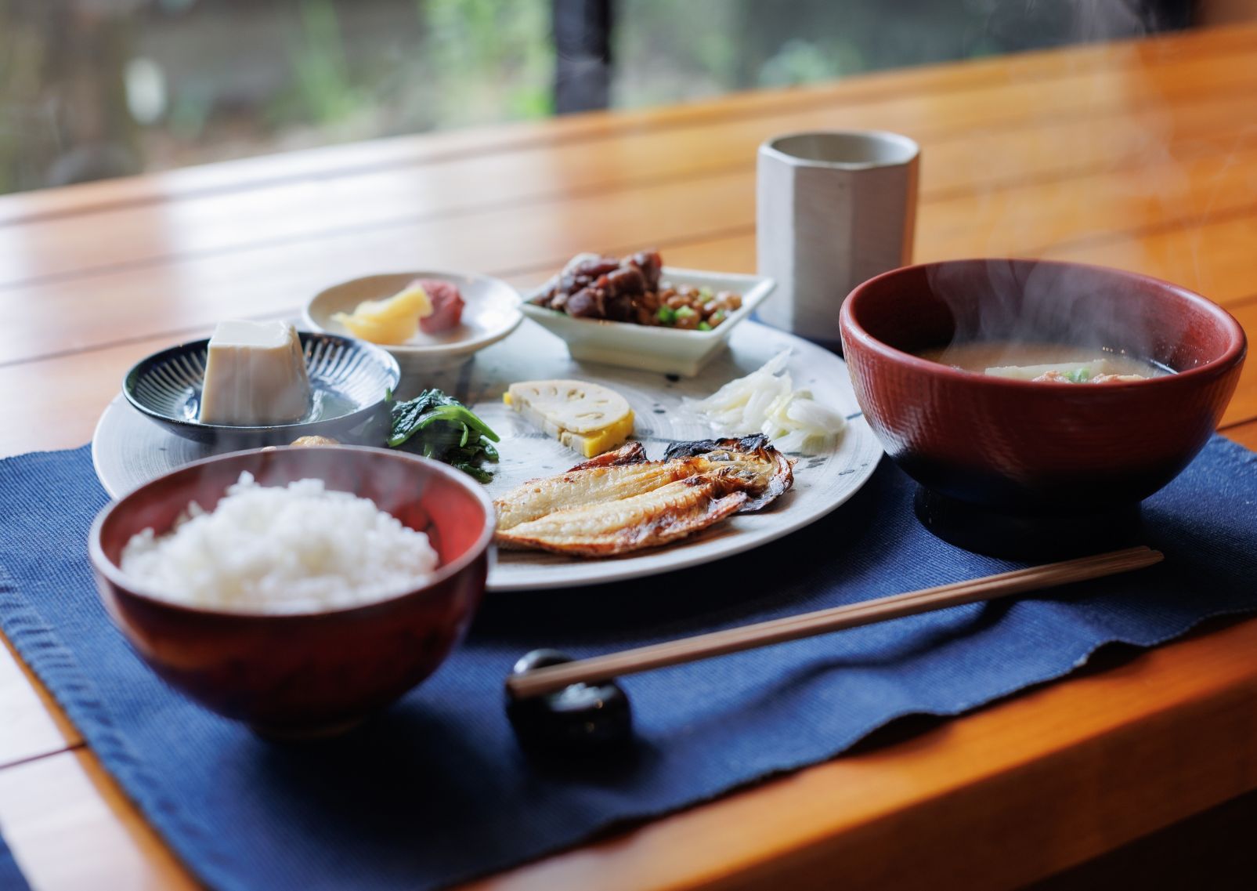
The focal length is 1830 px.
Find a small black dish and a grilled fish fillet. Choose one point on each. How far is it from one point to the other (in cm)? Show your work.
Small black dish: pixel (326, 369), depth ≈ 67.5 cm
Grilled fish fillet: pixel (642, 498), depth ≈ 58.3 cm
Difference in the image plane ≈ 12.5 cm
Depth difference = 67.5 - 58.3 = 9.2 cm
Distance = sqrt(difference in the image plane^2 + depth difference^2) = sqrt(12.5^2 + 9.2^2) = 15.5 cm
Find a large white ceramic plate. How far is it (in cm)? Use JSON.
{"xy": [544, 454], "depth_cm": 64.3}
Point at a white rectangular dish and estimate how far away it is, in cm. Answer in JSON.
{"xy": [652, 336], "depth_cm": 69.9}
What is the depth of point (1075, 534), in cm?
56.9
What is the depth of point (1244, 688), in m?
0.518
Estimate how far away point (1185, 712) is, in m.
0.510
